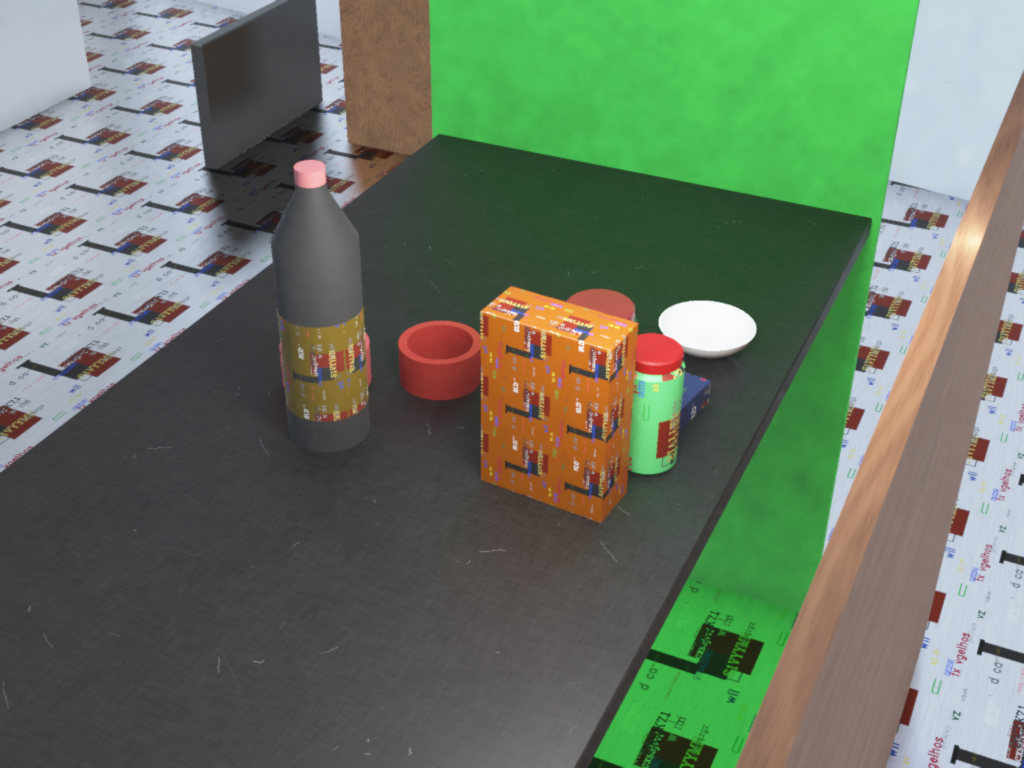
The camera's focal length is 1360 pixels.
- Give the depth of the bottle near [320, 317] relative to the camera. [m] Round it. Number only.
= 1.4
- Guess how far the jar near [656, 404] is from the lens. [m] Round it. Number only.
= 1.4
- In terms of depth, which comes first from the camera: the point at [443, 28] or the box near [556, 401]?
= box near [556, 401]
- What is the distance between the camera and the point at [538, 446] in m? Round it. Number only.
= 1.3
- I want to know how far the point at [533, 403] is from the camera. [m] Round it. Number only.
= 1.3
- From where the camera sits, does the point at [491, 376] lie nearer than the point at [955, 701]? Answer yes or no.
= yes
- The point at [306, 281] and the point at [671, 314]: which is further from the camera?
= point at [671, 314]
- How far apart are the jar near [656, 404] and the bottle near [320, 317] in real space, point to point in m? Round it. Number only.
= 0.3
